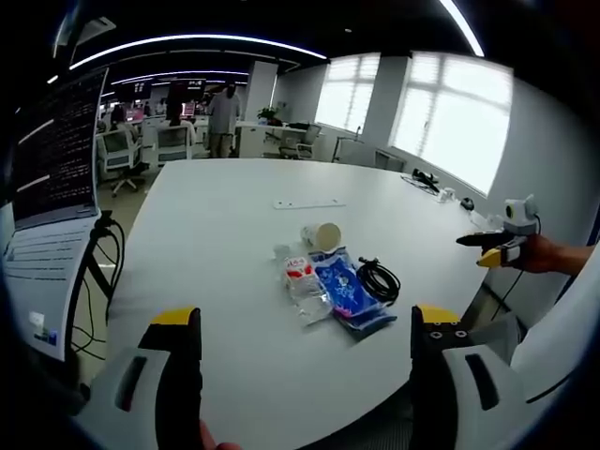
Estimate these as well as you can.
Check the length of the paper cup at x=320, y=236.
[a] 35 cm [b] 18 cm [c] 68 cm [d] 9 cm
d
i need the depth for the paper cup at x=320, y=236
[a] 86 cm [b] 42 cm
b
